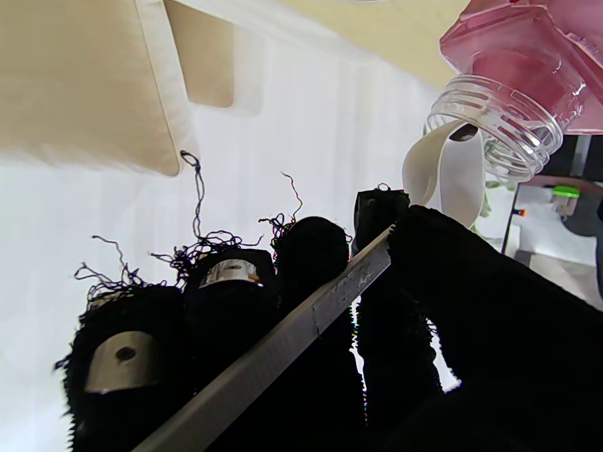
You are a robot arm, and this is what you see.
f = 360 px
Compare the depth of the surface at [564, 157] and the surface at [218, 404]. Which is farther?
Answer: Checking the surface at [564, 157] against the surface at [218, 404], the farther from the camera turns out to be the surface at [564, 157].
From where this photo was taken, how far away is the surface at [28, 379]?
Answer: The z-distance from the camera to the surface at [28, 379] is 38.2 cm.
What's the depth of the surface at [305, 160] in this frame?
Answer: Relative to the camera, the surface at [305, 160] sits at a depth of 58.5 cm.
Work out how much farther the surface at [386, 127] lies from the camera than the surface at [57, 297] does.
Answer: The distance from the camera to the surface at [386, 127] exceeds that to the surface at [57, 297] by 32.7 cm.
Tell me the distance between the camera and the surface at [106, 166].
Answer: In this image, the depth of the surface at [106, 166] is roughly 40.7 cm.
